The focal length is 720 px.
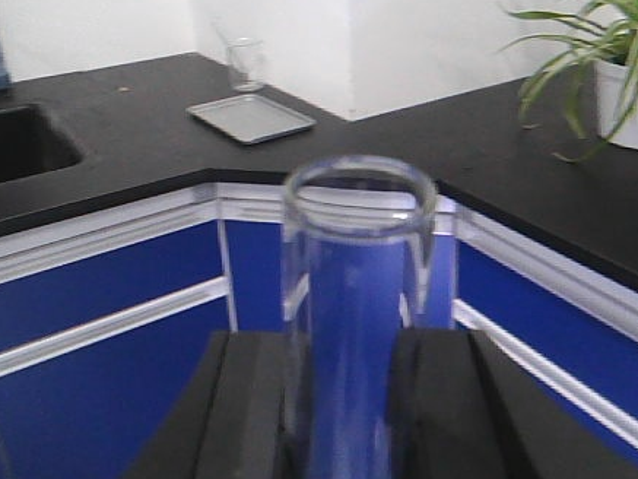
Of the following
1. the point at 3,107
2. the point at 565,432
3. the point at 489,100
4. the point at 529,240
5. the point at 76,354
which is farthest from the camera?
the point at 3,107

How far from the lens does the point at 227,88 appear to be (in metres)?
1.483

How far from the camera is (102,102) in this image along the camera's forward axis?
4.704 ft

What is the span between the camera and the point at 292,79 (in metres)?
1.402

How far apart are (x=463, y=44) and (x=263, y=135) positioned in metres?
0.433

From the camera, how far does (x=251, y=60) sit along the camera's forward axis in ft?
4.749

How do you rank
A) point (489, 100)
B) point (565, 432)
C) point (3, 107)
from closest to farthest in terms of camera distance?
point (565, 432)
point (489, 100)
point (3, 107)

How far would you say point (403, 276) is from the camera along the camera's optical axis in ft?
0.346

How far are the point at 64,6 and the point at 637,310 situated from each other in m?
1.345

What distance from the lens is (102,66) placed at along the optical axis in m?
1.689

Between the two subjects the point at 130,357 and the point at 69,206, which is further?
the point at 130,357

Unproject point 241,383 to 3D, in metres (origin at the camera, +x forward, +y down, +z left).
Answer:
(0.110, 0.021, 0.011)

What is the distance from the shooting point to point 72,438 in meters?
1.190

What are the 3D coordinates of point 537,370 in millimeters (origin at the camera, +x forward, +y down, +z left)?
(1010, 181, -305)

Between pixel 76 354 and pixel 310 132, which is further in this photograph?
pixel 310 132

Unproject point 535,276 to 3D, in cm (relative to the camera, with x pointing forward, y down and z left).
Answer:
(95.6, 4.9, -28.8)

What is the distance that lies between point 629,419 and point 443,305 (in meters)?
0.335

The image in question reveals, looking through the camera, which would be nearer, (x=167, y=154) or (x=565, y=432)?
(x=565, y=432)

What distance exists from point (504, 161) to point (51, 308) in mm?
703

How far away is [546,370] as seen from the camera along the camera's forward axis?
99.3 centimetres

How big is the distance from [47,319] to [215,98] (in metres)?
0.547

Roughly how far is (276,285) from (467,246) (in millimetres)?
317

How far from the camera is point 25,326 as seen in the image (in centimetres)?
107.5
